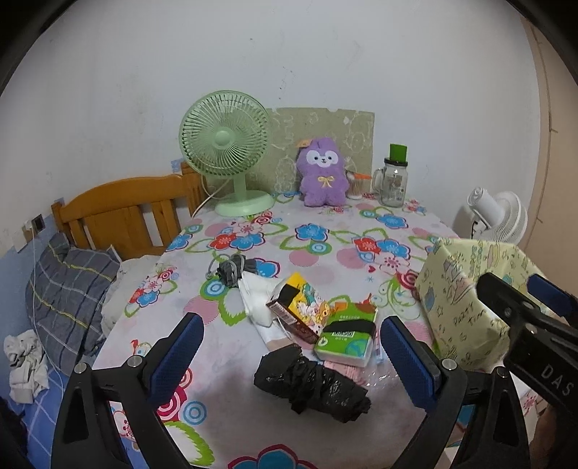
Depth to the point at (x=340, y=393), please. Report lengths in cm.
16.0
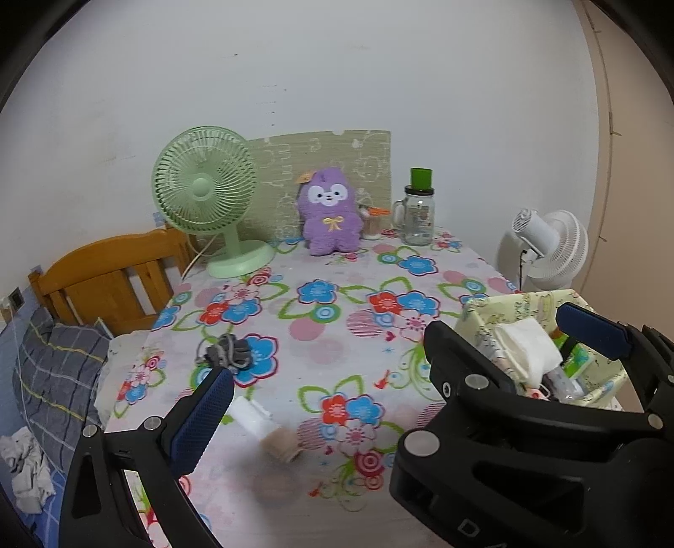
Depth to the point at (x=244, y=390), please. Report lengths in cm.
28.6
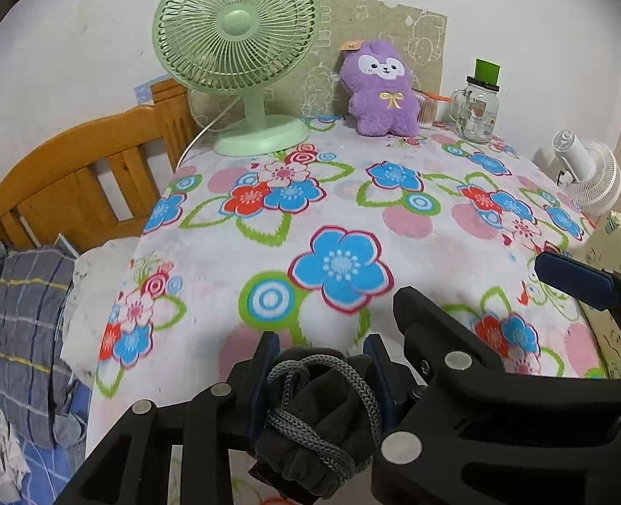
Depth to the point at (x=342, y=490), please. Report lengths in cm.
10.7
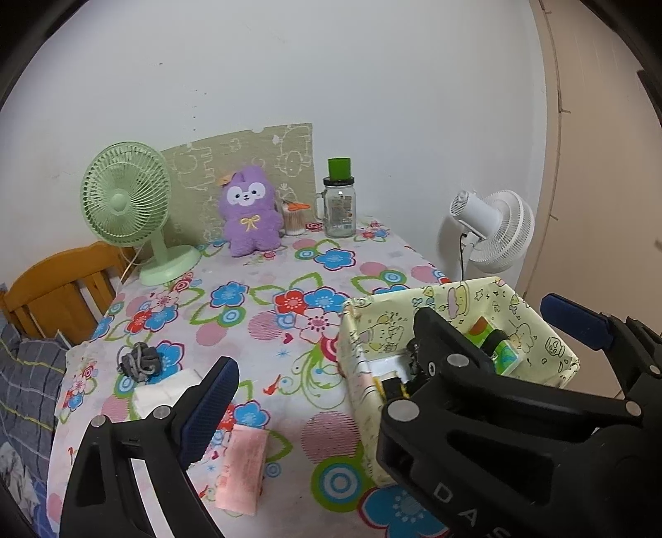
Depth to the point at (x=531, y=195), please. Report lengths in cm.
88.4
